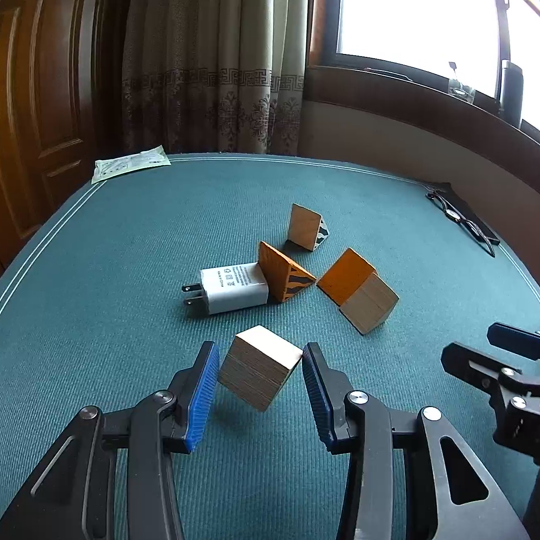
Query: distance between the paper leaflet located at 129,162 and the green table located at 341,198?
Result: 14.8 inches
Query: Between the orange block located at 346,276 and the plain wooden block located at 371,305, how far is it?
Result: 1.3 inches
Query: Which has the larger distance to the camera, the green table or the orange block located at 346,276?
Result: the green table
Query: Planning a pinch grasp on the plain wooden cube: how wide is it?
Result: 1.2 inches
Query: Please report the distance between the lens and the plain wooden block located at 371,305.
Result: 6.8 inches
Query: I want to know how far the white plug adapter located at 232,287 is from the plain wooden cube located at 260,371.
Result: 2.8 inches
